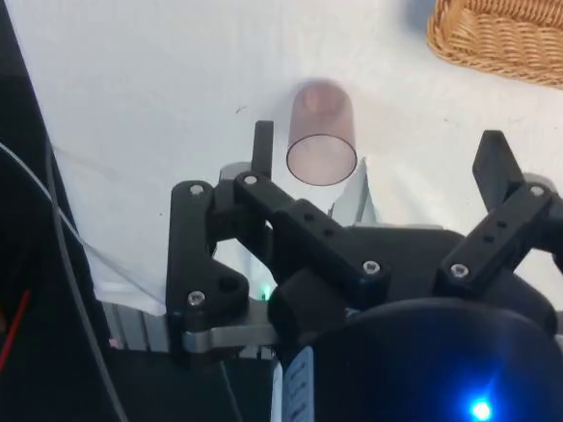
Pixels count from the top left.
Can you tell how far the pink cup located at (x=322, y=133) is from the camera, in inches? ~21.8 in.
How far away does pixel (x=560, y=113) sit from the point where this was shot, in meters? ~0.632 m.
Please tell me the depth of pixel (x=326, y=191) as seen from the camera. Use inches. ~28.8 in.
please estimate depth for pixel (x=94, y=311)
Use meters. ~0.981 m.
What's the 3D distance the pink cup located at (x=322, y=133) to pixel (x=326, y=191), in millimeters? ~185 mm.
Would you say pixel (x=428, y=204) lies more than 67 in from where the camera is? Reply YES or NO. NO.
